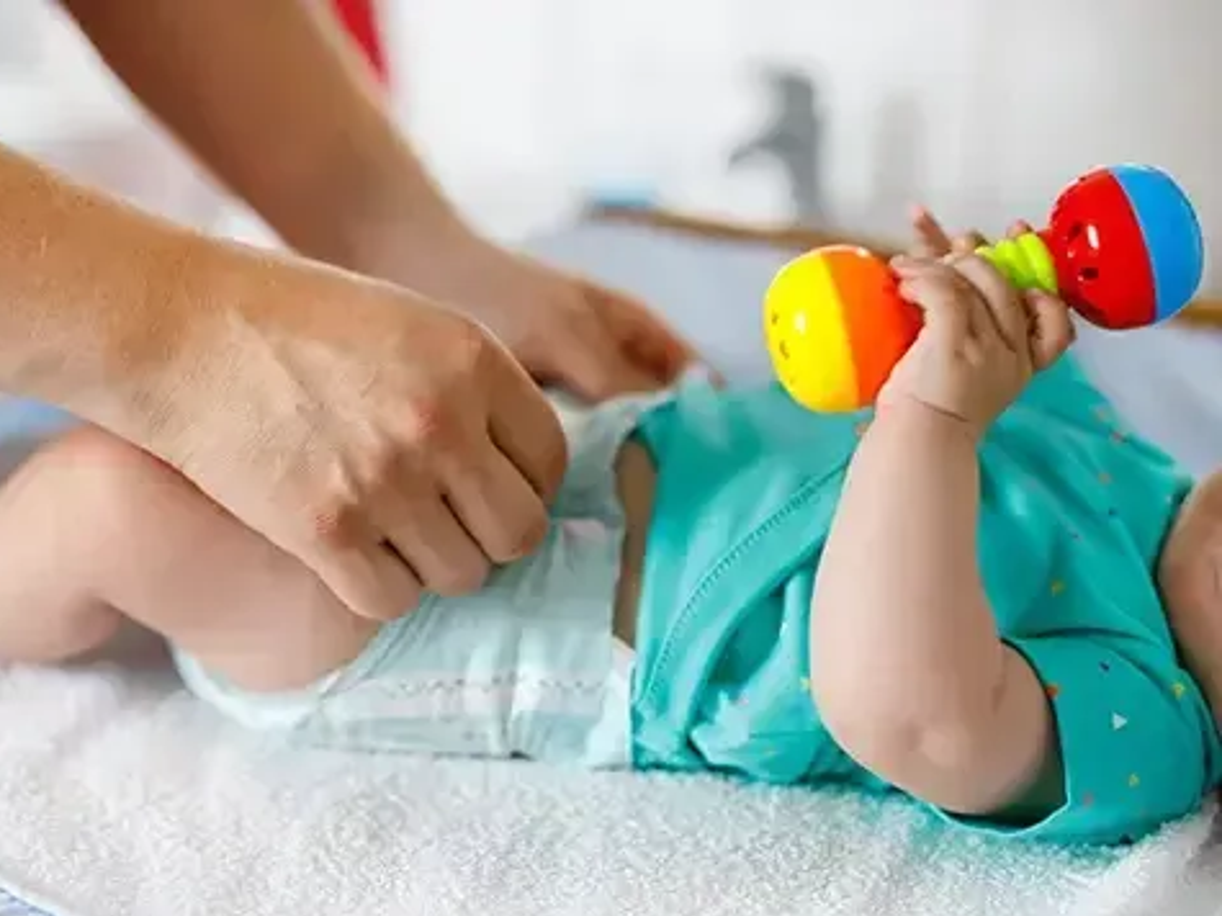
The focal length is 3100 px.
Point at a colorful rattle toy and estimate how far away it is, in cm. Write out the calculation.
Position in the image: (1068, 258)
Edge pixels: (770, 346), (1197, 222)
Apparent size = sqrt((1197 - 770)**2 + (346 - 222)**2) = 445 px
Real size ~ 13.5 cm
Depth = focal length * real size / apparent size = 3100 * 13.5 / 445 = 94.0 cm
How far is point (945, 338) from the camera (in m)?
0.94
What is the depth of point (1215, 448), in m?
1.29
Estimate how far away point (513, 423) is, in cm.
100.8
